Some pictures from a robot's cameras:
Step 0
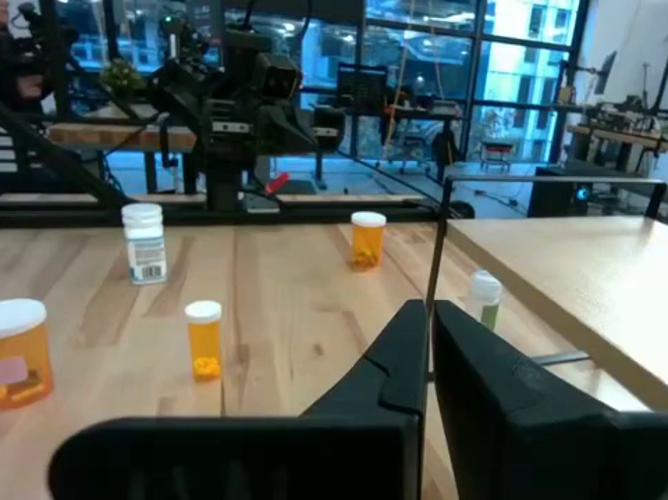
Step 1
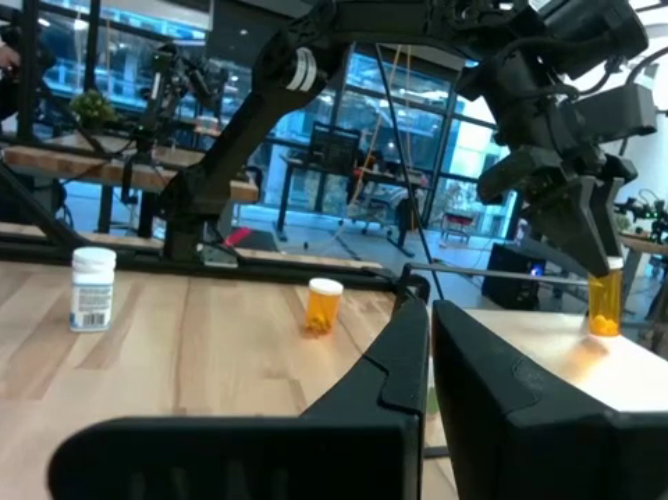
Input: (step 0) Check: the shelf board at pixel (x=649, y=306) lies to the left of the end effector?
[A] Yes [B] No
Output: [B]
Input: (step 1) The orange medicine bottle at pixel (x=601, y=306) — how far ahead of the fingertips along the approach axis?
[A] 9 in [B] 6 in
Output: [A]
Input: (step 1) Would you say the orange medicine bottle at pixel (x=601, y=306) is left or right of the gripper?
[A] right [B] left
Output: [A]
